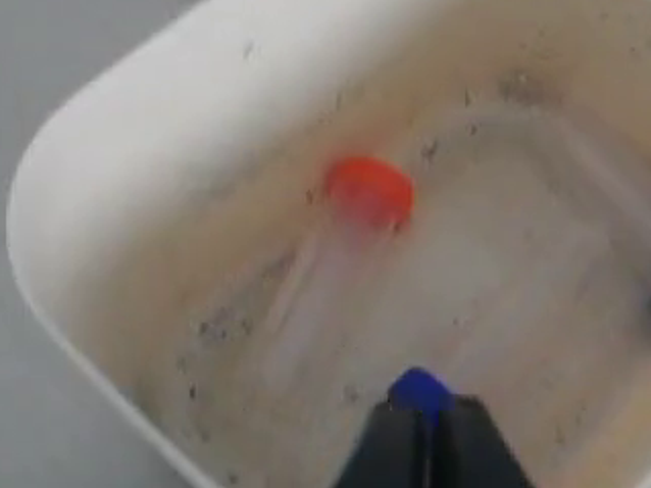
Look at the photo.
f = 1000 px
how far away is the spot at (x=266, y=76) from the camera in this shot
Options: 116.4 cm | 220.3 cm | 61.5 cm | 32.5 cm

32.5 cm

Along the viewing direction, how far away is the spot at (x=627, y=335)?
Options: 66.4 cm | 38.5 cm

38.5 cm

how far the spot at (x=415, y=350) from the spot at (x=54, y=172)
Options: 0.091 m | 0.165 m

0.165 m

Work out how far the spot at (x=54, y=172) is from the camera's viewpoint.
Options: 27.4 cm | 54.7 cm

27.4 cm

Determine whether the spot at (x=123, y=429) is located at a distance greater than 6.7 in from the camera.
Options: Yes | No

Yes

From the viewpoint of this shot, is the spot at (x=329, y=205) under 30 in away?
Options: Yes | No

Yes

